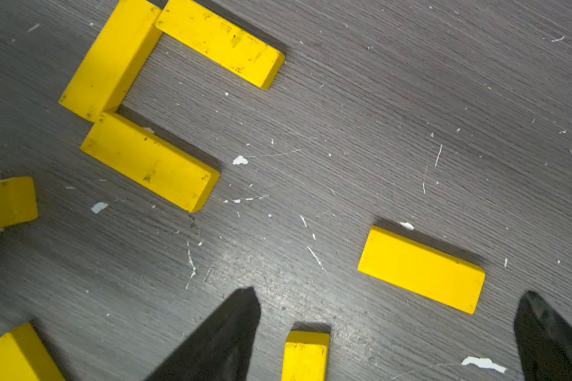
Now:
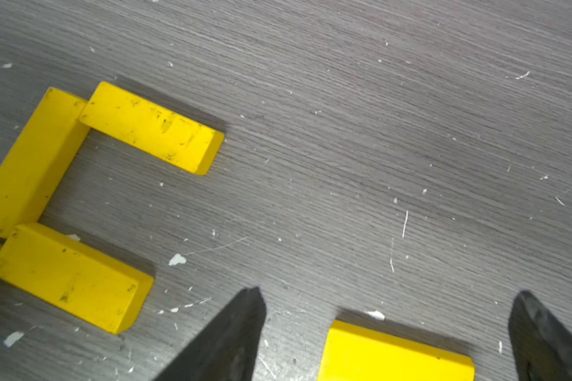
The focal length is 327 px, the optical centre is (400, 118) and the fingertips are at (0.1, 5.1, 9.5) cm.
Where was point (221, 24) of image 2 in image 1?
out of view
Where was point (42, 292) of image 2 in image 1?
[128, 171]
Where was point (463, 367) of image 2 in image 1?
[475, 271]
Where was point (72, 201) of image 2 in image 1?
[145, 98]
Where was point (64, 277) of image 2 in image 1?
[147, 161]
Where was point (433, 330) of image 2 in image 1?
[453, 243]
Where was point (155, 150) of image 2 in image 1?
[226, 62]
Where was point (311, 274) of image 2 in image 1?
[355, 187]
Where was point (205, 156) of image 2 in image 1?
[269, 73]
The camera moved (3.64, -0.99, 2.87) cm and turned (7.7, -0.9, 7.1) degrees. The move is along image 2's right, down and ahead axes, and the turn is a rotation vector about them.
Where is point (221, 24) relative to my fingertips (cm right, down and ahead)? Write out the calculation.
Match in image 1: out of view, so can't triangulate
Depth by eye ≈ 25.8 cm
Right of the camera ≈ -14.1 cm
Down from the camera ≈ -6.9 cm
From the fingertips = (right, down, depth) − fingertips = (-14.1, -6.9, 25.8) − (0.1, 5.1, 9.5) = (-14.2, -12.0, 16.3) cm
Is that point where the fingertips would close? no
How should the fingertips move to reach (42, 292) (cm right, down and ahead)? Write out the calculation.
Match in image 1: (128, 171)
Lens distortion: small
Corrected for the turn = (128, 171) rotated by (-7.7, 0.9, -7.1) degrees = (138, 251)
Disparity in x = 138 − 42 = 96 px
Pixels from centre = 138 − 400 = -262 px
Depth = (focal length × move right − pixels from centre × move ahead) ÷ disparity = (327 × 3.64 − (-262) × 2.87) ÷ 96 = (1190.28 − (-751.94)) ÷ 96 = 1942.22 ÷ 96 = 20.2 cm
Right of the camera ≈ -22.2 cm
Down from the camera ≈ 10.1 cm
From the fingertips = (right, down, depth) − fingertips = (-22.2, 10.1, 20.2) − (0.1, 5.1, 9.5) = (-22.3, 5.0, 10.7) cm
Is that point where the fingertips would close? no
